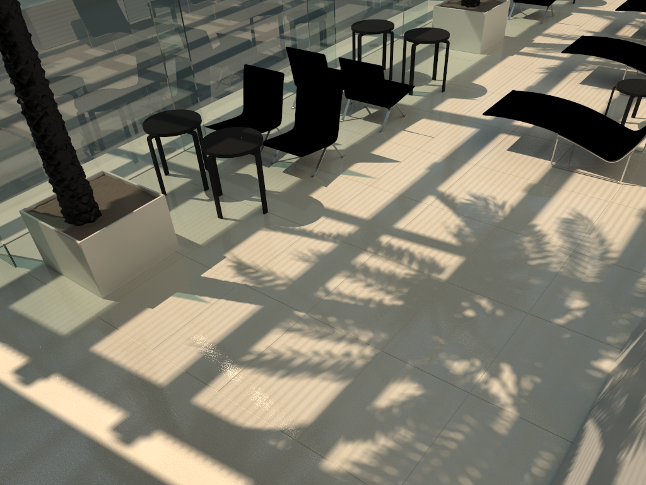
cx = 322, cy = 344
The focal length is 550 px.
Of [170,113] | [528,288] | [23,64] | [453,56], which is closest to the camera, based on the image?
[23,64]

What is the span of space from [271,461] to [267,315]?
1585mm

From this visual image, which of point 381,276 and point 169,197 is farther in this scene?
point 169,197

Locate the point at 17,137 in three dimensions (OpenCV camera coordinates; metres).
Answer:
(-3.19, -2.17, 5.76)

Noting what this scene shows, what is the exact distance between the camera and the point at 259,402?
14.2 feet

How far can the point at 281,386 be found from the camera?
4431 millimetres

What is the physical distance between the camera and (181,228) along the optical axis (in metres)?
6.18

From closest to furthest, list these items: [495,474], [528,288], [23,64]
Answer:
[495,474] < [23,64] < [528,288]

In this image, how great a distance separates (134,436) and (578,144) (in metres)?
5.82

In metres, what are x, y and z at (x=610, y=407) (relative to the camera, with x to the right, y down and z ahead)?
(1.82, 0.40, 3.48)

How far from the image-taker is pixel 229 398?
4.37 metres

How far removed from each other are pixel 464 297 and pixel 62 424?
359 centimetres

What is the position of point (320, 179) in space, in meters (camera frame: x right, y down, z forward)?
(-0.04, -2.05, 6.82)

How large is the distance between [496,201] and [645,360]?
3.34 metres

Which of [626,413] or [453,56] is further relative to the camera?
[453,56]

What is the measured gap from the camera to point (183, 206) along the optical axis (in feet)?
21.4

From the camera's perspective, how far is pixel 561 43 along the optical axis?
9945 millimetres

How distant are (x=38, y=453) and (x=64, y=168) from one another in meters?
2.45

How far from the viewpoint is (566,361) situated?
4.48 m

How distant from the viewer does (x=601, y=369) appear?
14.4ft

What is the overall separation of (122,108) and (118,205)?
1943mm

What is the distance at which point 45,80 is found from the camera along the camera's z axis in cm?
439

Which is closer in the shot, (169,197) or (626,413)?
(626,413)
